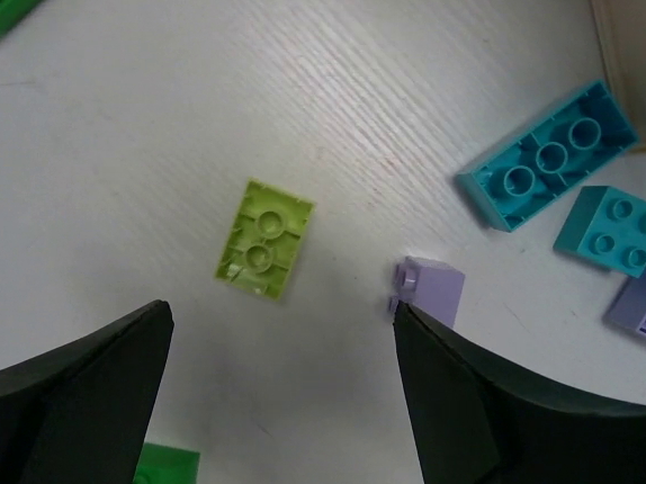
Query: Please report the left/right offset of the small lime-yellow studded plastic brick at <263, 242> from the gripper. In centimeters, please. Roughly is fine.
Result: left by 1 centimeter
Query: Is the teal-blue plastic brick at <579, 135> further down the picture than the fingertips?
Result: no
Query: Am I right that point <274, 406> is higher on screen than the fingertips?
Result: no
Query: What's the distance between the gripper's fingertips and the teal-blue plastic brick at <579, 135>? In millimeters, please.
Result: 150 millimeters
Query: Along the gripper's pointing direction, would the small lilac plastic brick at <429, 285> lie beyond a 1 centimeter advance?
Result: yes
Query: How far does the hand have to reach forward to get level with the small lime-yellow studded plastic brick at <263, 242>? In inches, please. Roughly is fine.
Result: 2 inches
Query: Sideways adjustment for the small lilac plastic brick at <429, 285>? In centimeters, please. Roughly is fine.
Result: right by 6 centimeters
